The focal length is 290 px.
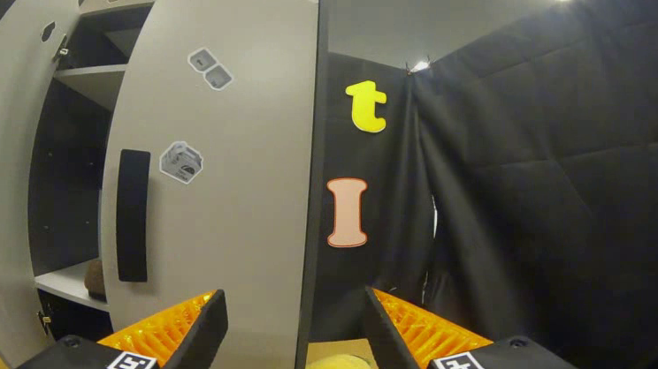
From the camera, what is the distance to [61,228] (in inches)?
15.52

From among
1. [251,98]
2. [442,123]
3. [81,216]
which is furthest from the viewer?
[442,123]

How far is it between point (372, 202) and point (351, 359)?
2.508 ft

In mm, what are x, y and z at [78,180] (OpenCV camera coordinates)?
(-576, -5, 461)

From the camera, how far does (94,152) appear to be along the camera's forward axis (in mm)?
522

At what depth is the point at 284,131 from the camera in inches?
15.11

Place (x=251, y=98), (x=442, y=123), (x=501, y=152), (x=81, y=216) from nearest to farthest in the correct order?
(x=251, y=98) < (x=81, y=216) < (x=501, y=152) < (x=442, y=123)

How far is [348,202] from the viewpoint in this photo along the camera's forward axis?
1.178 meters

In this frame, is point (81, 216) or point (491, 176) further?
point (491, 176)

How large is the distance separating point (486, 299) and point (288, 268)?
2.723ft

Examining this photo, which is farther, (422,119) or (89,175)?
(422,119)

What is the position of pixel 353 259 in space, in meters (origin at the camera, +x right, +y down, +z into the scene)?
(0.109, 0.362, 1.167)

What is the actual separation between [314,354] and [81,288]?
2.328ft

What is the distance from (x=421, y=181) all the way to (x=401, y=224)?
232 millimetres

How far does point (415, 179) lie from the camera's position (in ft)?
4.034

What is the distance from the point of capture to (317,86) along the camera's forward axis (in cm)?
40.1

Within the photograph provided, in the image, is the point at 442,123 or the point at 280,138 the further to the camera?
the point at 442,123

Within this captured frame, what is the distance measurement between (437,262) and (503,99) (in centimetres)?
77.6

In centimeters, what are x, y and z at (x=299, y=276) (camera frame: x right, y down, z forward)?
(-4.0, 15.3, 38.9)

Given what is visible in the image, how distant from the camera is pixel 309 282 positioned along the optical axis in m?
0.394

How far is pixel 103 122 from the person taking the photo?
1.773 ft

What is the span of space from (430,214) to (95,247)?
122.6 centimetres

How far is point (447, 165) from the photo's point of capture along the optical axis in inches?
43.59
